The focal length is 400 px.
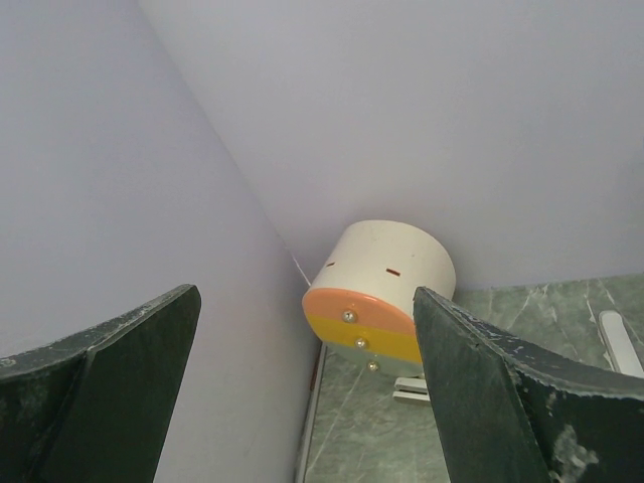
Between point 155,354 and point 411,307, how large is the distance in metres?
0.506

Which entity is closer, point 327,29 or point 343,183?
point 327,29

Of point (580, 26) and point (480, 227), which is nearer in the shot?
point (580, 26)

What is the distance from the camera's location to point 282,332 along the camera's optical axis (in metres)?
0.748

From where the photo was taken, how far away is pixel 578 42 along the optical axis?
48.4 centimetres

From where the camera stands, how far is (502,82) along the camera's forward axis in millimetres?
530

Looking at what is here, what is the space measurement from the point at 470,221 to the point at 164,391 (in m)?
0.674

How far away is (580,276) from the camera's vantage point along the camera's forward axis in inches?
29.77

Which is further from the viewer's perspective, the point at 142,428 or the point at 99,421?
the point at 142,428

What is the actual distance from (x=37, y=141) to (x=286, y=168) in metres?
0.381

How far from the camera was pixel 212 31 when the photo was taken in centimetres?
54.2

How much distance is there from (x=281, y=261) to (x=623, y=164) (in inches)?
23.39

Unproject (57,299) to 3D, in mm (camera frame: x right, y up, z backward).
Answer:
(-246, -52, -365)

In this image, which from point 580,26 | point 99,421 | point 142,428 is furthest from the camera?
point 580,26

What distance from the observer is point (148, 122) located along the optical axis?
20.13 inches

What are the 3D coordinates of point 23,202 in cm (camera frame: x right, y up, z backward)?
(-26.8, 3.7, -35.1)

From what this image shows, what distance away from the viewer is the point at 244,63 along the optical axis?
0.567 metres

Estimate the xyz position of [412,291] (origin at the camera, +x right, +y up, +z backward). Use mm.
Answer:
(138, -71, -598)

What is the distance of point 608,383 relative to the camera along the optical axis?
6.3 centimetres

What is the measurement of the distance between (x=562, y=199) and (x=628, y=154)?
10.6 centimetres

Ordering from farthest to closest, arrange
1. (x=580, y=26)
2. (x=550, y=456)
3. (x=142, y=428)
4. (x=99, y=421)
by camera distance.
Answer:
1. (x=580, y=26)
2. (x=142, y=428)
3. (x=99, y=421)
4. (x=550, y=456)

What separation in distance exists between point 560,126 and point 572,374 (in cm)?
60.6

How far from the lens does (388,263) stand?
623 millimetres
